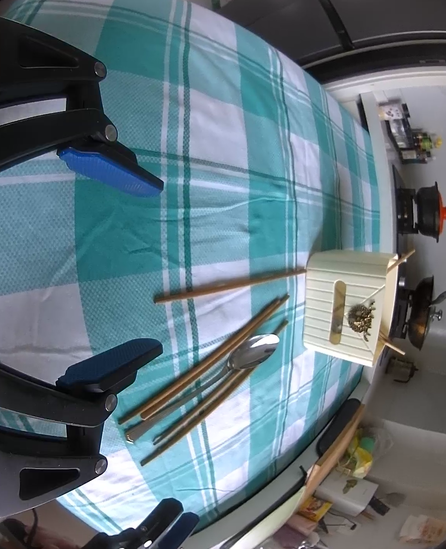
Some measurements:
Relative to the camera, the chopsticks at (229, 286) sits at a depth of 0.241 metres.
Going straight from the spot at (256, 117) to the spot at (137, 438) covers 0.381 metres.
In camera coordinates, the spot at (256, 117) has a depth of 0.244 metres.
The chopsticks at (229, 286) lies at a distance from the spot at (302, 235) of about 0.155 metres.
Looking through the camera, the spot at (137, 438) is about 0.187 metres away.
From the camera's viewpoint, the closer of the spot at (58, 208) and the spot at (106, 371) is the spot at (106, 371).
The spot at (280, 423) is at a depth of 0.371 metres.
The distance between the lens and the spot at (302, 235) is 0.329 metres.
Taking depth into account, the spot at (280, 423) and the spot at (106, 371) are 0.408 metres apart.
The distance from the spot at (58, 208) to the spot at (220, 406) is 0.265 metres.
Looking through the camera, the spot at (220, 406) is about 0.260 metres away.
